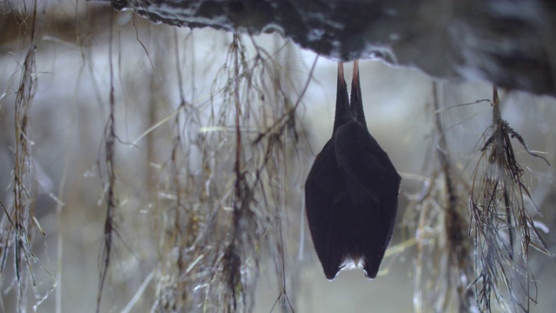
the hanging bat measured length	7 cm.
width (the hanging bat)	3 cm.
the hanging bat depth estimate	27 cm.
